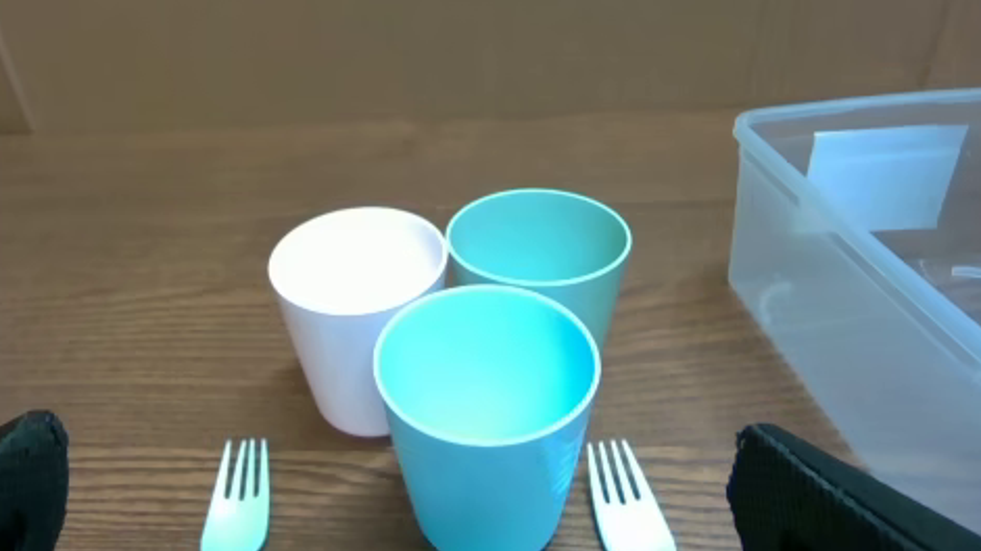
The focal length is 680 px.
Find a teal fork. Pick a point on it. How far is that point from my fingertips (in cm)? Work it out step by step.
Where the fingertips would meet: pixel (398, 447), depth ≈ 9.5 cm
Teal fork: pixel (238, 510), depth ≈ 27.4 cm
Forward = object depth - fingertip depth = 27.4 - 9.5 = 17.9 cm
Right of the fingertips ≈ -6.7 cm
Down from the fingertips ≈ 8.9 cm
Straight-line distance = √(forward² + right² + down²) = √(17.9² + (-6.7)² + 8.9²) = 21.1 cm
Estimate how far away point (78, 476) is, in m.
0.299
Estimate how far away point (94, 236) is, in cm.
48.0
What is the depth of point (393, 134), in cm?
59.4
